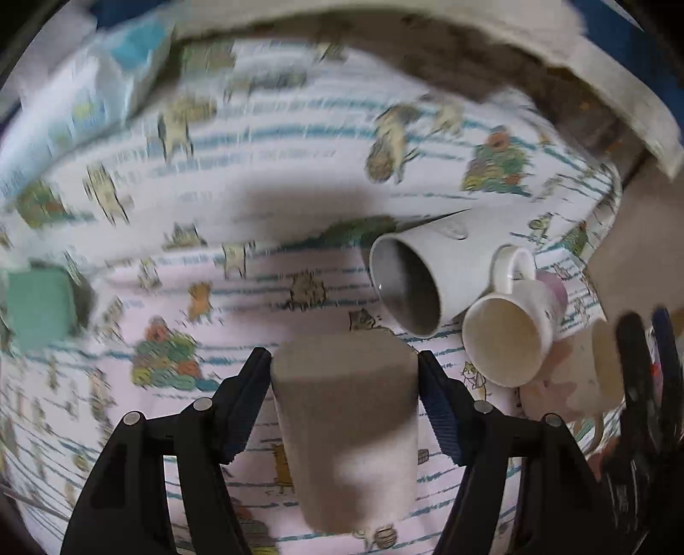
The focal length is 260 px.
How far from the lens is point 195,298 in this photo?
202mm

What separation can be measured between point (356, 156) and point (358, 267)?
0.367 ft

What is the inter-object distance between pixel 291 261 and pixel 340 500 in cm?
19.3

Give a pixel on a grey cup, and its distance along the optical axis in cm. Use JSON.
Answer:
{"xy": [346, 427], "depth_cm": 9.3}

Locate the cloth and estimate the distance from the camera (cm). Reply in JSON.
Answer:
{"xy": [256, 179], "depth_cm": 14.7}

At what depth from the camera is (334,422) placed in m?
0.093

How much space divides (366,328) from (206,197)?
0.512ft

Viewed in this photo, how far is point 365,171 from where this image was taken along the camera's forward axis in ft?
0.519

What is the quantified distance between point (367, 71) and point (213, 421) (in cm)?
22.6

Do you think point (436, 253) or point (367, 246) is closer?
point (436, 253)

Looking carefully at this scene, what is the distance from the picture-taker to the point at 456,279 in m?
0.161

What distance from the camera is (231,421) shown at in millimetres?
68

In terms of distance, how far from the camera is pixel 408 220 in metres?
0.206

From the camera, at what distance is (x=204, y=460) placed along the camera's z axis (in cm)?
5.0

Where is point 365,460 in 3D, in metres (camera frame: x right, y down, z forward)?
(0.011, 0.075, 0.094)

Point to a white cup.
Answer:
(427, 273)

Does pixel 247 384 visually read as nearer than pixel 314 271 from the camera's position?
Yes

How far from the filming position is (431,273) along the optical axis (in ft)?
0.500

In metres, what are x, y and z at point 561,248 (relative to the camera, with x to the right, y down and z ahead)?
(0.381, -0.063, 0.331)
